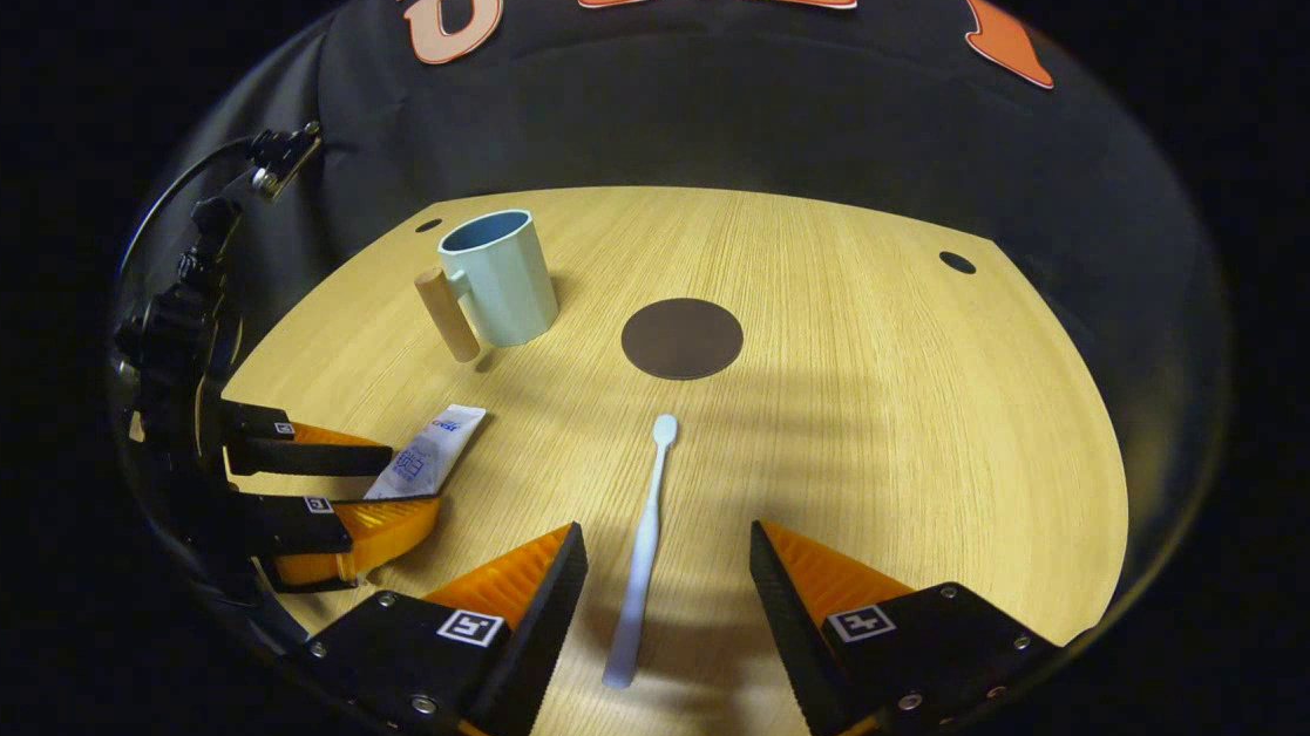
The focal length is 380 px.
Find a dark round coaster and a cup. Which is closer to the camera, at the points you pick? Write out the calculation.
Dark round coaster: pixel (681, 335), depth ≈ 27.7 cm
Cup: pixel (494, 273), depth ≈ 23.4 cm
Depths: 23.4 < 27.7
Closer: cup
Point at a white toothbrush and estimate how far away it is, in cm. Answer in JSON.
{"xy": [665, 429], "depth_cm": 21.6}
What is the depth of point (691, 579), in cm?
15.6
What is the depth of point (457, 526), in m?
0.177
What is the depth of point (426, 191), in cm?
56.3
